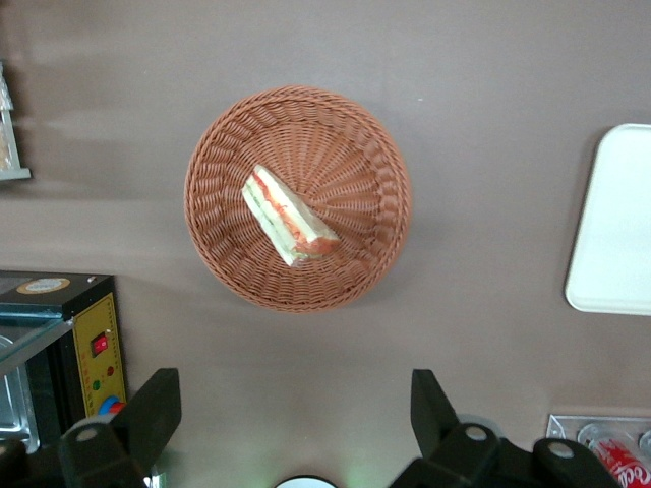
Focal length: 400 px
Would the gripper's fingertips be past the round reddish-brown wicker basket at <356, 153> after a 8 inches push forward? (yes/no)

No.

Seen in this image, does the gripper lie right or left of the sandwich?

Right.

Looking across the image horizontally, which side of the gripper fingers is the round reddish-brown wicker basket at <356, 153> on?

Right.

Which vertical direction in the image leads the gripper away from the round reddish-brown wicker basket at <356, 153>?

Down.

